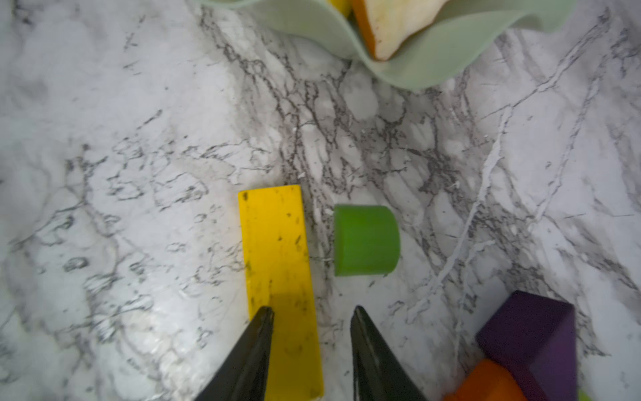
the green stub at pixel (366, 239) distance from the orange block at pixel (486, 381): 9.9 centimeters
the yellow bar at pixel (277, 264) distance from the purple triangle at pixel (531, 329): 13.6 centimeters
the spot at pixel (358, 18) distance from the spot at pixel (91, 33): 13.2 centimeters
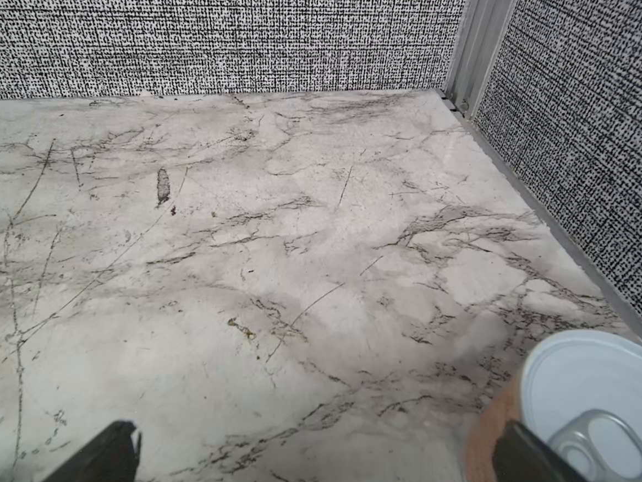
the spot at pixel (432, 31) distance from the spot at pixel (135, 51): 29.2 centimeters
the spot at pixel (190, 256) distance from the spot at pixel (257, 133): 15.4 centimeters
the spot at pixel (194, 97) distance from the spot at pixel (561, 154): 36.2 centimeters
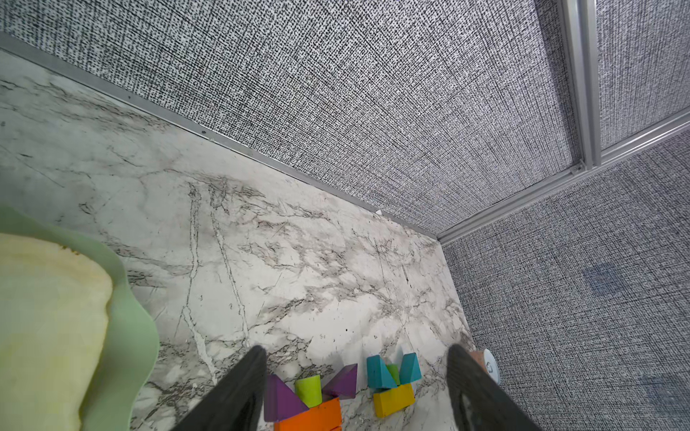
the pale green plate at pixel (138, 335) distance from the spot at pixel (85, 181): 16.8 centimeters
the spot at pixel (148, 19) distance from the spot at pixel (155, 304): 29.9 centimeters
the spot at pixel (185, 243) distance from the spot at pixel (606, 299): 87.4 centimeters
